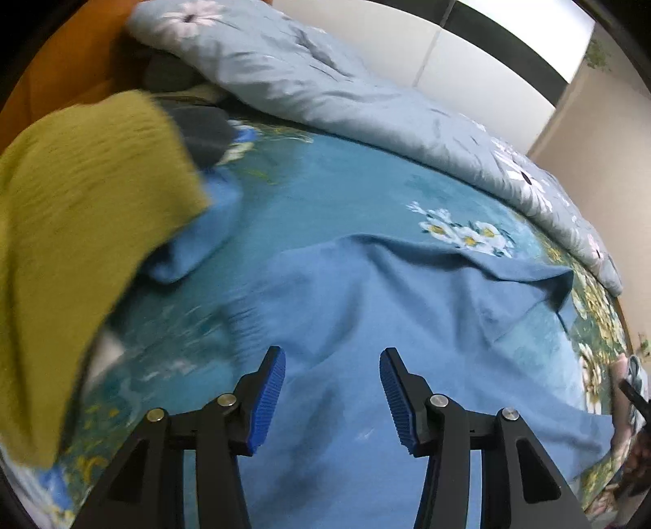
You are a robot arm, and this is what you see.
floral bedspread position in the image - <325, 191>
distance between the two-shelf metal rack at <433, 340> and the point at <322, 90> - No two-shelf metal rack in this image.
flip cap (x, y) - Not in the image.
